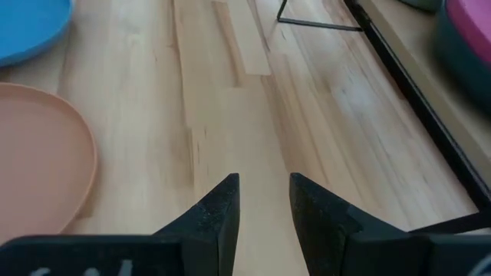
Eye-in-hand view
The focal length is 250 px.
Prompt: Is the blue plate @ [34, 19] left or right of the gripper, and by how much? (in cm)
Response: 28.0 to the left

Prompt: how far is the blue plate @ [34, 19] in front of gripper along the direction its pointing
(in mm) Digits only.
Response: 252

